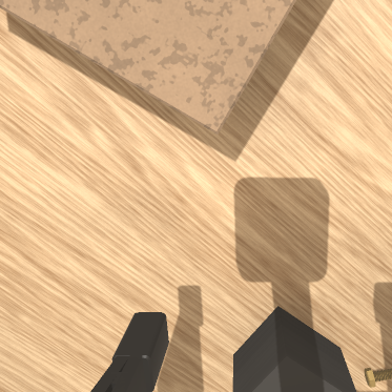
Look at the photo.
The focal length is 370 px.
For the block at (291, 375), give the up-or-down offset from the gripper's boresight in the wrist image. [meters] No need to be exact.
down: 0.05 m
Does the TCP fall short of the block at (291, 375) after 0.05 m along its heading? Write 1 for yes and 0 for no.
0
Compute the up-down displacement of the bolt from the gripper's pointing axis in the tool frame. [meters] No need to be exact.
down: 0.07 m
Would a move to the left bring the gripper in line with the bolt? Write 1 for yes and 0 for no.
0
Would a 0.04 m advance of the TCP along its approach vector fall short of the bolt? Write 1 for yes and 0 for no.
1
